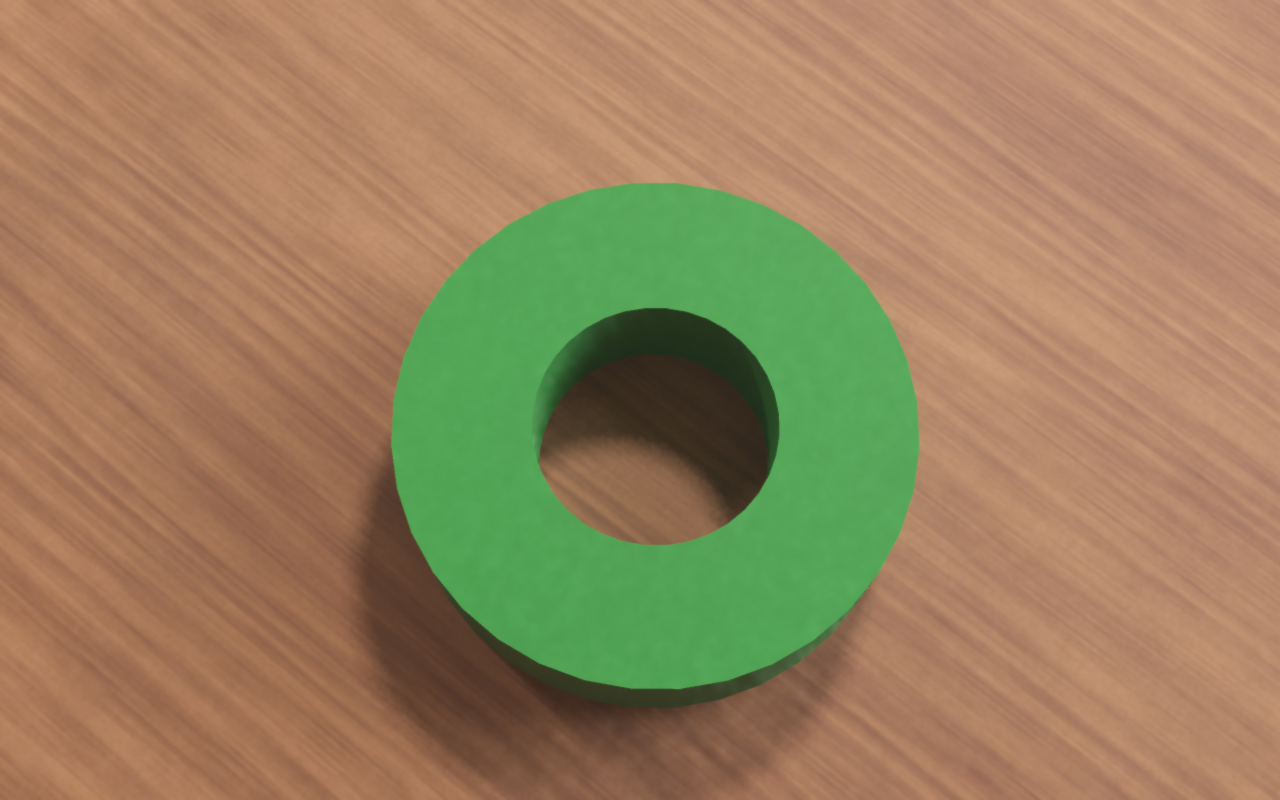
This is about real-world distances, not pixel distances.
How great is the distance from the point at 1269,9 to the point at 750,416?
0.341ft

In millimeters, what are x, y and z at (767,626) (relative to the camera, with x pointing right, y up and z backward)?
(16, -28, -208)

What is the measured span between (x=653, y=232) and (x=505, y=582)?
5.1 cm

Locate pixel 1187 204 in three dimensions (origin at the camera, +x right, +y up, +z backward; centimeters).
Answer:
(8.1, 2.9, -24.6)

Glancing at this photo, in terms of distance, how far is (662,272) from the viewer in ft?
0.73

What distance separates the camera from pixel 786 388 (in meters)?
0.22

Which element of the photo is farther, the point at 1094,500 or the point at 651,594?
the point at 1094,500

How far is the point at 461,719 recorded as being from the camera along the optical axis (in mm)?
223

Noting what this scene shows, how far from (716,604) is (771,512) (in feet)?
0.04

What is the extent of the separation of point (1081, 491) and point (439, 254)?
9.7 centimetres

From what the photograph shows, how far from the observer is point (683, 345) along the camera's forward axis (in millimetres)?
233

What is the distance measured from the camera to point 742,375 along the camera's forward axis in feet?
0.75

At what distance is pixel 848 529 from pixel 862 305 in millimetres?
30

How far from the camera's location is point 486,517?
212mm

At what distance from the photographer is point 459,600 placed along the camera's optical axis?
20.9 cm

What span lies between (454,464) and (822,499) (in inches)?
1.86

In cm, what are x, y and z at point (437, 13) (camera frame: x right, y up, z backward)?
(-3.1, 5.9, -25.5)

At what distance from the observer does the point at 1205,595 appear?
0.23 metres

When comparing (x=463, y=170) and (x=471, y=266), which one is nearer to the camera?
(x=471, y=266)

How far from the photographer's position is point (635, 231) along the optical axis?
0.22 metres
